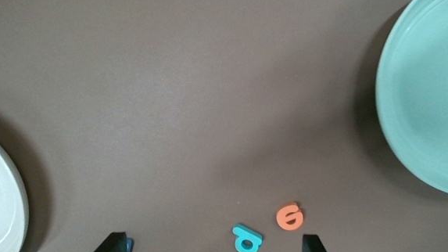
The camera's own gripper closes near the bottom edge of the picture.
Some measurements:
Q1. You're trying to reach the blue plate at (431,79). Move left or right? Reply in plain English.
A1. To bring the tool in line with the blue plate at (431,79), nudge it right.

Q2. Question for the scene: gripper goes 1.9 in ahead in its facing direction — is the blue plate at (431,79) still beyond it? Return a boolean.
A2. True

